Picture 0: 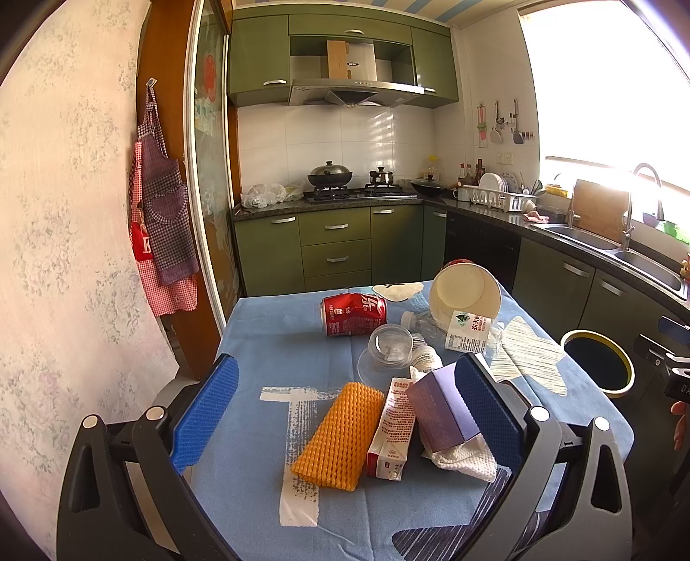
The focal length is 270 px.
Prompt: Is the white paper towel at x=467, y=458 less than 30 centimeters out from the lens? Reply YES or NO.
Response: YES.

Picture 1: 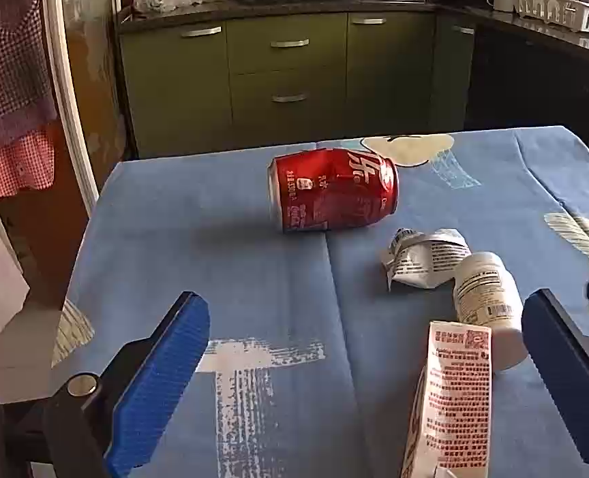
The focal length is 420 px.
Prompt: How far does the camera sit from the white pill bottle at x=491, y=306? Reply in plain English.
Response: Estimated at 24.2 centimeters.

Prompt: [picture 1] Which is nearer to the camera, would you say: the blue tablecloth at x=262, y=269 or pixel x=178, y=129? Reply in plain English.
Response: The blue tablecloth at x=262, y=269, by the look of it.

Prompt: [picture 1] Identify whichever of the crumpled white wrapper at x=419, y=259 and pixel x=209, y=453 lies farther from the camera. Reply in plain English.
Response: The crumpled white wrapper at x=419, y=259 sits farther back.

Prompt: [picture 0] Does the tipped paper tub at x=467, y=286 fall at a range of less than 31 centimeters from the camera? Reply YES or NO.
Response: NO.

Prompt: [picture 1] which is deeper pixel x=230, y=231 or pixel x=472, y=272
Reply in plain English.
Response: Pixel x=230, y=231 is more distant.

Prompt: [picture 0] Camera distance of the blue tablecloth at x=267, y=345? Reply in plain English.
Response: Roughly 45.0 centimeters from the viewpoint.

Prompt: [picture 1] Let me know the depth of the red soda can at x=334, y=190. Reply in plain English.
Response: Depth: 35.0 centimeters.

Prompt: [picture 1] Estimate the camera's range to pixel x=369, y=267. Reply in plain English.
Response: Depth: 34.7 centimeters.

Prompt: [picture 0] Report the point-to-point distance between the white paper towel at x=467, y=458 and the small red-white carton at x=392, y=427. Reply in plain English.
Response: Just about 8.7 centimeters.

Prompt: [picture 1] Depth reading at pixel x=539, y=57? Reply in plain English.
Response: About 101.0 centimeters from the camera.

